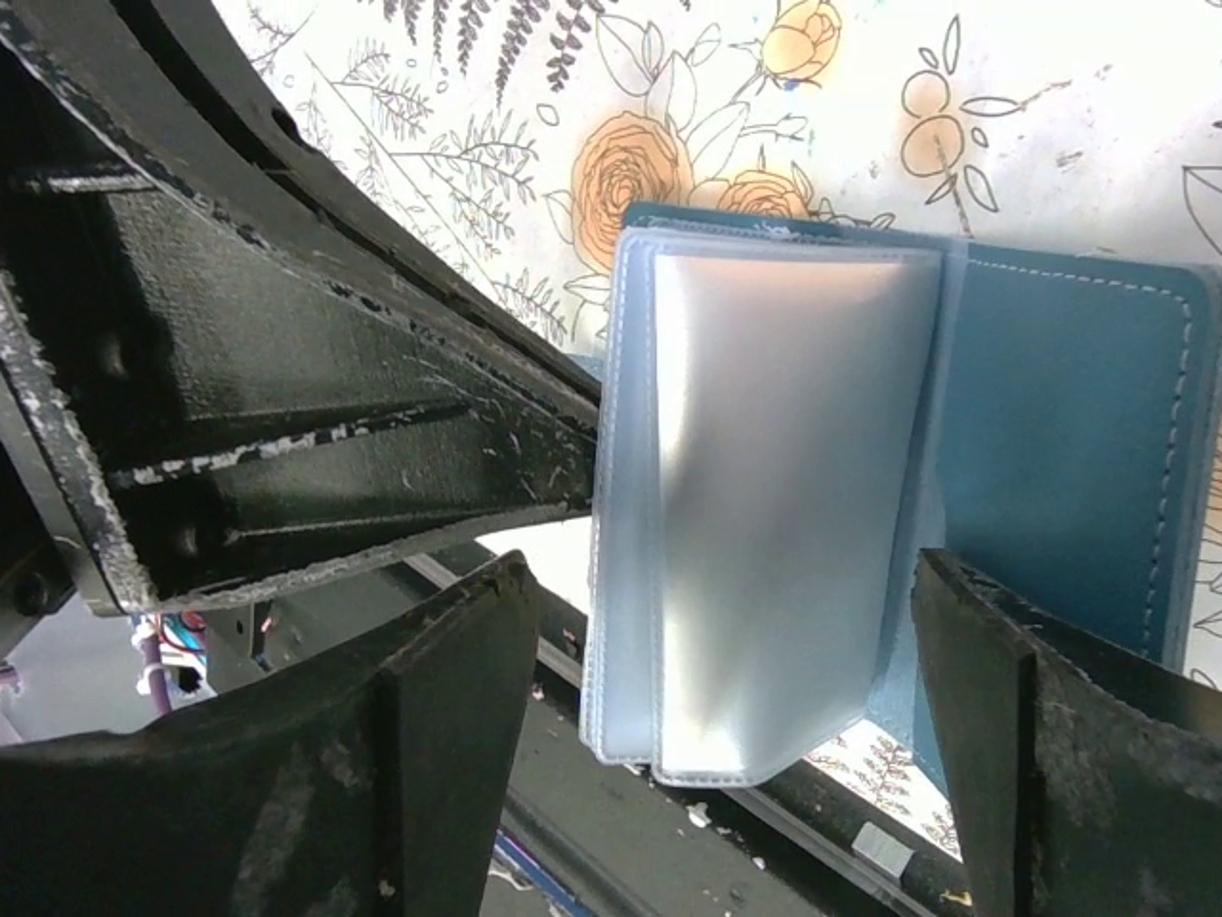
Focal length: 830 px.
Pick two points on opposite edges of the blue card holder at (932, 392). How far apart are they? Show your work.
True size ≈ 8.7 cm
Edge pixels: (598, 486), (1196, 553)
Size in pixels = sqrt((1196 - 598)^2 + (553 - 486)^2) = 602 px
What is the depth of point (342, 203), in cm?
13.0
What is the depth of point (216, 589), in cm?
12.7
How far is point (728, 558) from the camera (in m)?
0.14
